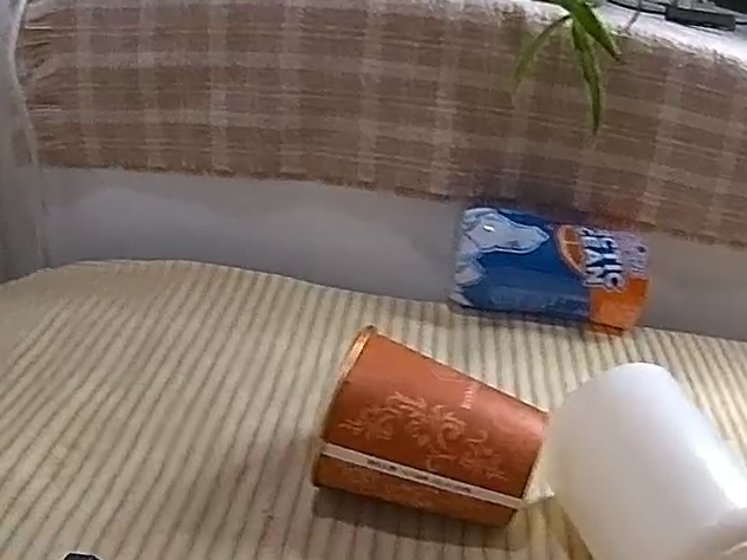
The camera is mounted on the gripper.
How must the pouch at pixel (550, 268) translate in the camera frame (left/right, up/down, forward/back) to arrive where the paper cup at pixel (429, 428) is? No need to be exact. -> left: 78 mm, then down: 83 mm, then back: 163 mm
Relative to the plastic cup at pixel (660, 495), is the paper cup at pixel (429, 428) on the left or the right in the image? -> left
When the pouch at pixel (550, 268) is moved over to the plastic cup at pixel (660, 495), does it end up farther from the camera or closer to it? -> closer
Is the paper cup at pixel (429, 428) more than 30 mm wide? -> yes
To land on the plastic cup at pixel (660, 495), should the pouch at pixel (550, 268) move up or down on screen? -> down
